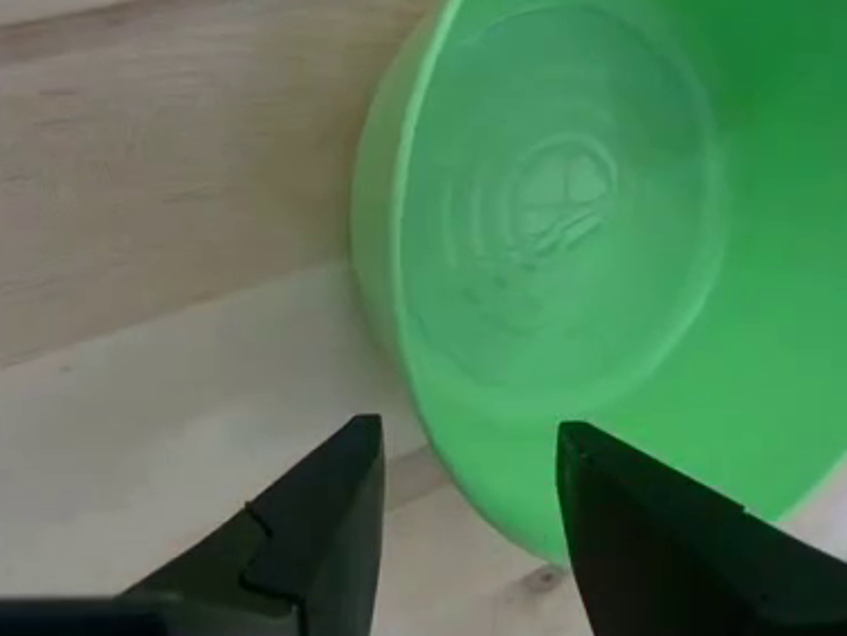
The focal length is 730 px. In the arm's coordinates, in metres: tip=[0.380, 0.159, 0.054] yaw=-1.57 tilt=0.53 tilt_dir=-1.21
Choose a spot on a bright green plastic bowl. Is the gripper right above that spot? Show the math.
Bright green plastic bowl: at (657, 171)
Where the gripper would land: (354, 385)
Gap right in the picture: about 0.070 m
Gap up in the picture: about 0.043 m
Picture right, in the arm's axes = (cos(yaw), sin(yaw)) = (cos(-1.57), sin(-1.57)) = (0.001, -1.000)
Picture up, in the arm's axes = (-sin(yaw), cos(yaw)) = (1.000, 0.001)
Move = gap right * picture right + gap up * picture up = 0.070 * (0.001, -1.000) + 0.043 * (1.000, 0.001) = (0.043, -0.070) m
Target = tip + move = (0.380, 0.159) + (0.043, -0.070) = (0.423, 0.089) m
Distance to move = sqrt(0.043^2 + (-0.070)^2) = 0.082 m
Lined up (within 0.02 m)? 0.082 >= 0.02, so no
